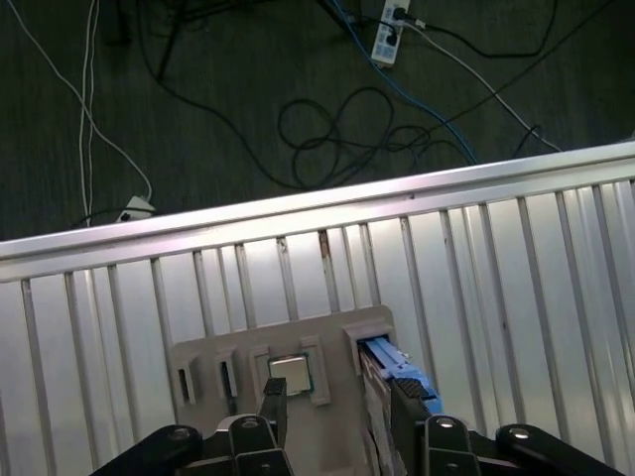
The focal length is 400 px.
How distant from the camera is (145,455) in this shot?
0.095m

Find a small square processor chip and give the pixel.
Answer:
[291, 376]

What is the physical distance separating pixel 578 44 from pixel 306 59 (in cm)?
91.4

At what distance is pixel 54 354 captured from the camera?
0.360 meters

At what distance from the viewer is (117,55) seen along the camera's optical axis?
3.987 feet

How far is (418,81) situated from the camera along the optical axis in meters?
1.261

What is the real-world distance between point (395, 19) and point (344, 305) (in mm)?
1181

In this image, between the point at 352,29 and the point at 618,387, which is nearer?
the point at 618,387

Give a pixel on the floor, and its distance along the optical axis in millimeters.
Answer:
(327, 130), 1237 millimeters

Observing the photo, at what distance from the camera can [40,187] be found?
119.2 cm

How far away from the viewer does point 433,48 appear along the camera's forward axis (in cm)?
126.9

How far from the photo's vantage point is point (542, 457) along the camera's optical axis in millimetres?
100

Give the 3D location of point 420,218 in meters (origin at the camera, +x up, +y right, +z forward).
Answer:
(0.023, 0.102, 0.382)

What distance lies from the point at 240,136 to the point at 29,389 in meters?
0.982

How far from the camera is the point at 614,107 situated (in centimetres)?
128.7

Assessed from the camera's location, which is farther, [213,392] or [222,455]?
[213,392]

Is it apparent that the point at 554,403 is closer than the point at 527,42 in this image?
Yes

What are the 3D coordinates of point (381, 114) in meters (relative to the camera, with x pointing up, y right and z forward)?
(0.407, 0.210, 1.248)

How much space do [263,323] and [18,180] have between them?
3.999 ft
